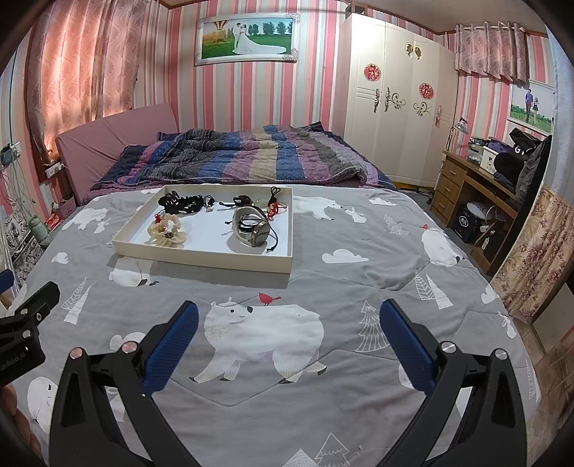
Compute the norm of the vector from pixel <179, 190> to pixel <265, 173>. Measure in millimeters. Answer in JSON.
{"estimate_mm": 784}

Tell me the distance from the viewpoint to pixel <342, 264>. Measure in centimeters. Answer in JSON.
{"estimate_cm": 35.4}

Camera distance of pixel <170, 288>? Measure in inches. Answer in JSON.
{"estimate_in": 11.2}

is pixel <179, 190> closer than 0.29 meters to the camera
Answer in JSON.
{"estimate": false}

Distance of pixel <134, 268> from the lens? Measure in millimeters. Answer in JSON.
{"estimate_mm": 306}

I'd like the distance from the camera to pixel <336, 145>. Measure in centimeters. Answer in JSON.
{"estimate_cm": 194.6}

